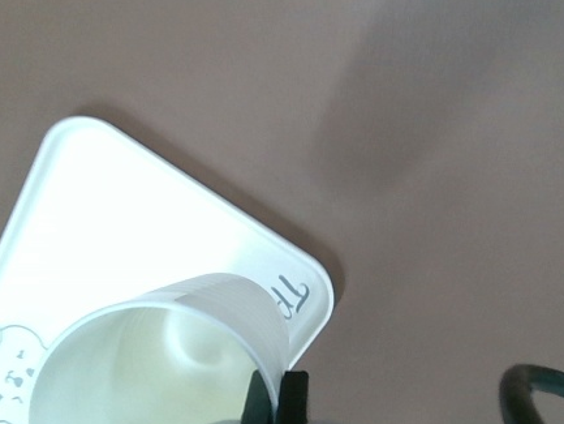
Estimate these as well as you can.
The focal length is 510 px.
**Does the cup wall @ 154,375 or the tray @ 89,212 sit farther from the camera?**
the tray

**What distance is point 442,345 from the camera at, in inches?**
around 13.3 in

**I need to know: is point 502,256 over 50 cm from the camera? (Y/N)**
N

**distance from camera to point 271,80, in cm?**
around 31.2 cm

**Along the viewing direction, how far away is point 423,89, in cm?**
around 29.5 cm

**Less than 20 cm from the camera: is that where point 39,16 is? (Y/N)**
N

